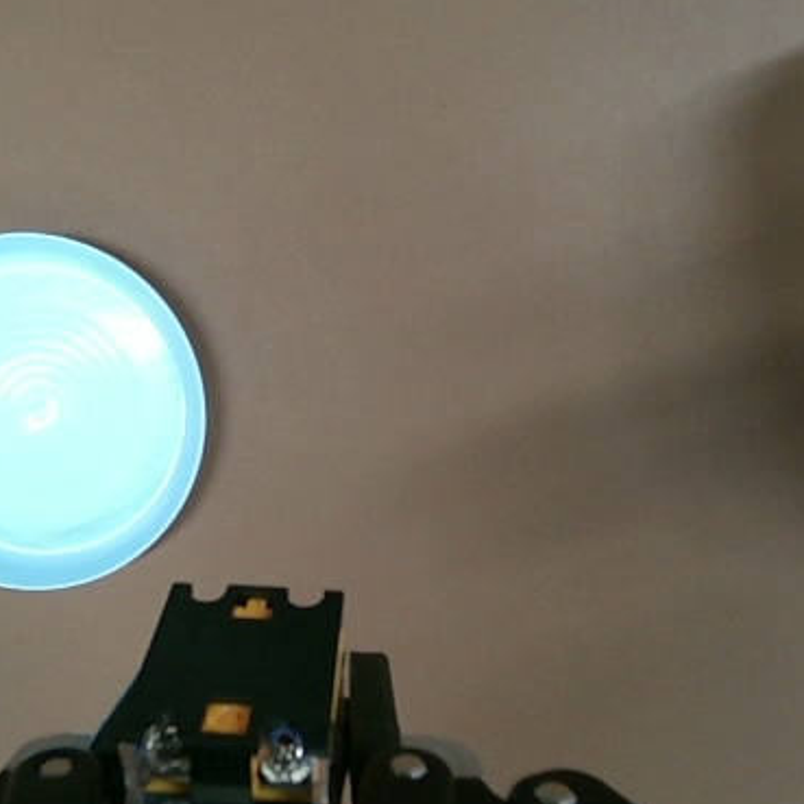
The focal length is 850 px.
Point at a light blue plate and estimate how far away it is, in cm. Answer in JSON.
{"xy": [29, 391], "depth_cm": 44.3}
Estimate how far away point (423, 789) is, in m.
0.113
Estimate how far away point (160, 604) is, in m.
0.462
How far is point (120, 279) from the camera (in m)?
0.430
